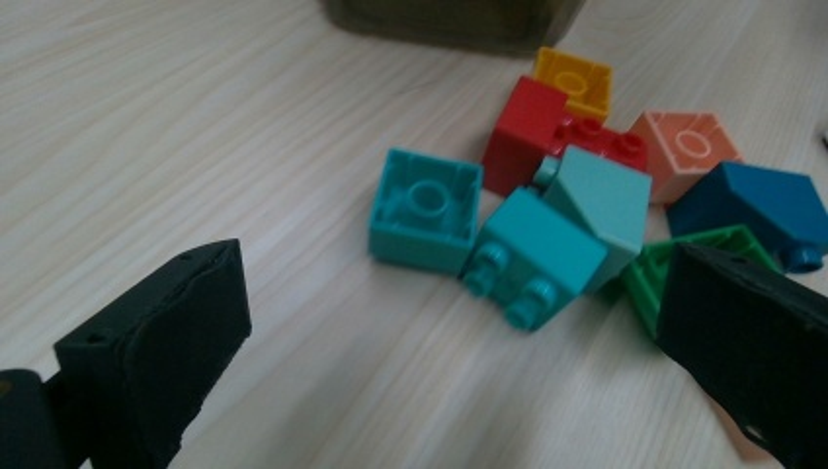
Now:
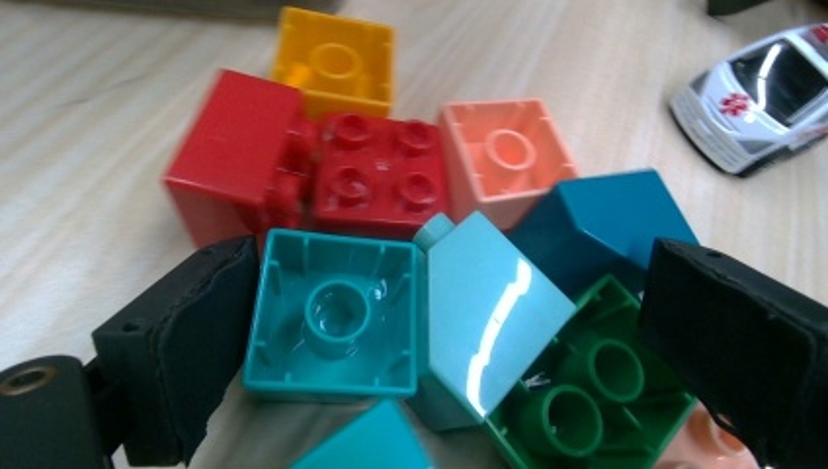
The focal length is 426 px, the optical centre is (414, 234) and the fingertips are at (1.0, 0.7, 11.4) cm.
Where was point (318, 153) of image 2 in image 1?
[566, 136]
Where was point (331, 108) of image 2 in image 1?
[570, 111]
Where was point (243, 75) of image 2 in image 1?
[534, 81]
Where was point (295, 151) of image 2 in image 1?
[557, 129]
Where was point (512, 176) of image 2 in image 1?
[694, 161]
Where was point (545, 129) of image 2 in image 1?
[718, 133]
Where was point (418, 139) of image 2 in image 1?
[632, 145]
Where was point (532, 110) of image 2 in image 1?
[708, 120]
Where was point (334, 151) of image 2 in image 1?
[575, 136]
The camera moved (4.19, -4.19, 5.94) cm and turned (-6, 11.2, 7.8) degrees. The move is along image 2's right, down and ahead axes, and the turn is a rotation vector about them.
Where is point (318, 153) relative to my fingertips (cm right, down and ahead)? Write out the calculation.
Match in image 1: (566, 136)
Lens distortion: small
With the camera's turn undone = (566, 136) rotated by (6, -11.2, -7.8) degrees = (463, 79)
Disparity in x = 463 - 318 = 145 px
Pixels from centre = 463 - 414 = 49 px
Depth = (focal length · move right - pixels from centre · move ahead) / disparity = (426 · 4.19 - 49 · 5.94) / 145 = (1784.94 - 291.06) / 145 = 1493.88 / 145 = 10.3 cm
Right of the camera = (x - centre x) · depth / focal length = (318 - 414) · 10.3 / 426 = -2.3 cm
Down from the camera = (y - centre y) · depth / focal length = (153 - 234) · 10.3 / 426 = -2.0 cm
Offset = (right, down, depth) - fingertips = (-2.3, -2.0, 10.3) - (1.0, 0.7, 11.4) = (-3.3, -2.7, -1.1) cm
If I closed now, would that point be between the fingertips? no
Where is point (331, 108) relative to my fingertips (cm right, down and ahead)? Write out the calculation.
Match in image 1: (570, 111)
Lens distortion: small
With the camera's turn undone = (570, 111) rotated by (6, -11.2, -7.8) degrees = (464, 54)
Disparity in x = 464 - 331 = 133 px
Pixels from centre = 464 - 414 = 50 px
Depth = (focal length · move right - pixels from centre · move ahead) / disparity = (426 · 4.19 - 50 · 5.94) / 133 = (1784.94 - 297) / 133 = 1487.94 / 133 = 11.2 cm
Right of the camera = (x - centre x) · depth / focal length = (331 - 414) · 11.2 / 426 = -2.2 cm
Down from the camera = (y - centre y) · depth / focal length = (108 - 234) · 11.2 / 426 = -3.3 cm
Offset = (right, down, depth) - fingertips = (-2.2, -3.3, 11.2) - (1.0, 0.7, 11.4) = (-3.2, -4.0, -0.2) cm
If I closed now, would that point be between the fingertips? no
